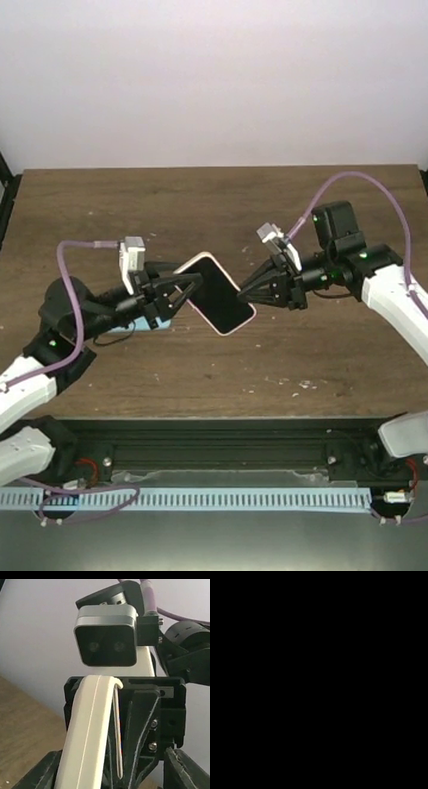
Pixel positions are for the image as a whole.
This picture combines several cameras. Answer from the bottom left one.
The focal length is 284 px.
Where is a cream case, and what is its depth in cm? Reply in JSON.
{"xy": [86, 756], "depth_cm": 8.3}
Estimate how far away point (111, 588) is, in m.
0.274
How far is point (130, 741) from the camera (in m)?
0.182
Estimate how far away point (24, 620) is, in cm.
82.6
